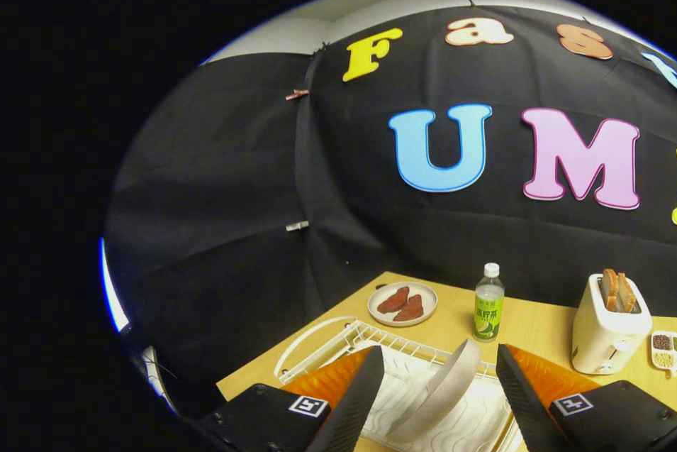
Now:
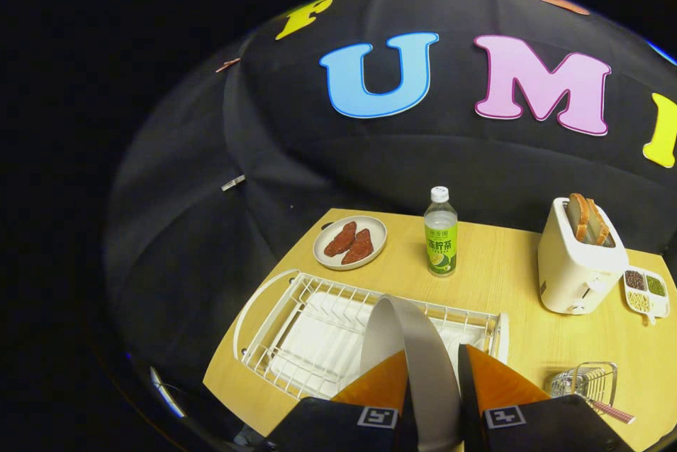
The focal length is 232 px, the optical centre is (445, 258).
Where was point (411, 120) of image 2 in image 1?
[467, 197]
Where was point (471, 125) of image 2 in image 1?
[519, 205]
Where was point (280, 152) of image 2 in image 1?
[345, 210]
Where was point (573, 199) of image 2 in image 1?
[605, 275]
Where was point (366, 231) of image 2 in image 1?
[418, 297]
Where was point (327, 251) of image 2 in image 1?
[380, 308]
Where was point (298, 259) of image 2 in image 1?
[352, 310]
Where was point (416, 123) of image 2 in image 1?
[471, 200]
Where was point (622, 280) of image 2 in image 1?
[648, 342]
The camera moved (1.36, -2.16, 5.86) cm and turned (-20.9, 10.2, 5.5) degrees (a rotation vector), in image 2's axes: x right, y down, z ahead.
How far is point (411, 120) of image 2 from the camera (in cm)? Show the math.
Same point in image 1: (467, 197)
Lens distortion: too large to triangulate
Depth ≈ 47.8 cm
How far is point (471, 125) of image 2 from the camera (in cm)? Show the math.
Same point in image 1: (519, 205)
Lens distortion: too large to triangulate
Depth ≈ 47.1 cm
